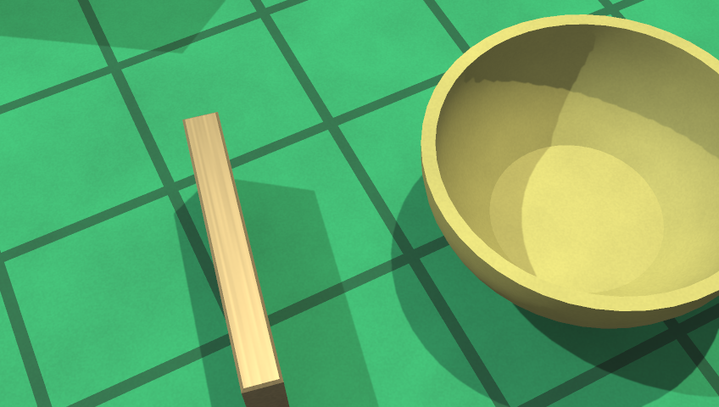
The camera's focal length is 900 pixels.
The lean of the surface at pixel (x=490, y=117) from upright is 34 degrees.
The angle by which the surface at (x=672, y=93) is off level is 69 degrees.
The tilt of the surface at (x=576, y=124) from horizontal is 42 degrees.
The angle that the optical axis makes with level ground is 58 degrees.
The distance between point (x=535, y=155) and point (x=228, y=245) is 109 mm.
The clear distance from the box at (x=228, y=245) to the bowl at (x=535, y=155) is 50 mm.
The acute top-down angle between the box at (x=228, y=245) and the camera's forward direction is 14 degrees.
